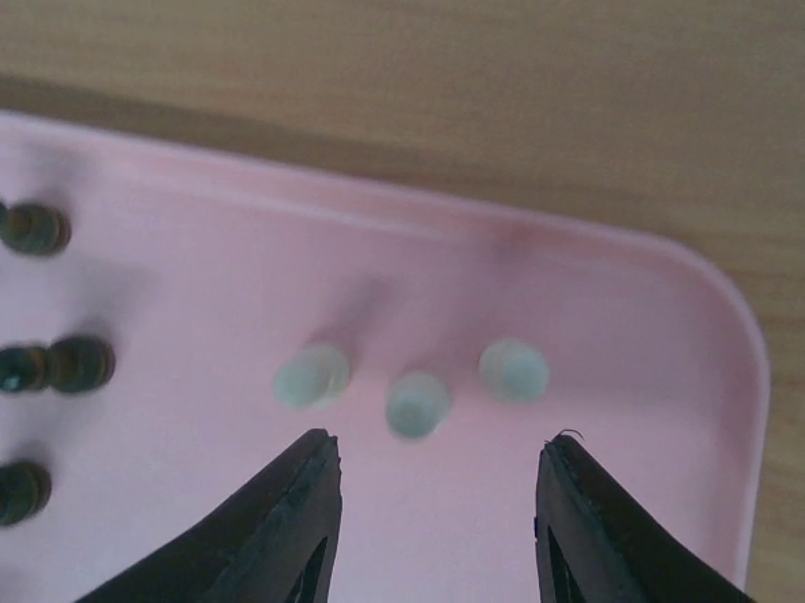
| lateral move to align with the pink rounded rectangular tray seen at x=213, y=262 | Left by 6.2 centimetres |
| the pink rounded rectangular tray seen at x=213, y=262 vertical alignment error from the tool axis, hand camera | Up by 1.3 centimetres |
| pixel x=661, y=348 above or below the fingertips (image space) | Above |
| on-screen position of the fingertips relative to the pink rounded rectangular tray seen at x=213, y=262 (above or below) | Below |
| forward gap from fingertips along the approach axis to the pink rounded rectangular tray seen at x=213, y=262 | 5.7 centimetres |
